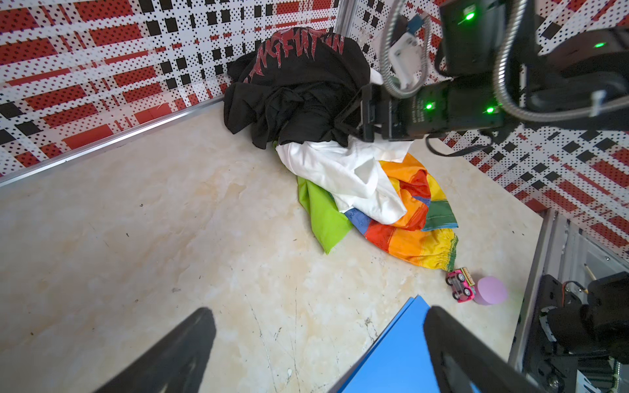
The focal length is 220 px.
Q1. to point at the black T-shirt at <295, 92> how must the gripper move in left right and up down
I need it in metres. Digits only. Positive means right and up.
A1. [-0.033, 0.064]

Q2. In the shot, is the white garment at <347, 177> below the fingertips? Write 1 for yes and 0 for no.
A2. 0

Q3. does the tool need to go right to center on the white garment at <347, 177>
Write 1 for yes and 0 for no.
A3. 1

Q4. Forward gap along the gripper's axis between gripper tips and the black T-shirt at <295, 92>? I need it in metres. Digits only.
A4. 0.348

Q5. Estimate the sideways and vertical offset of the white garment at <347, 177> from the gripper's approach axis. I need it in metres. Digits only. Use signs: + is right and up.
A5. [0.052, -0.049]

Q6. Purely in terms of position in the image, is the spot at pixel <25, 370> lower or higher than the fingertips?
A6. lower

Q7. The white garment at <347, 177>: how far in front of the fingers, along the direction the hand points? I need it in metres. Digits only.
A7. 0.265

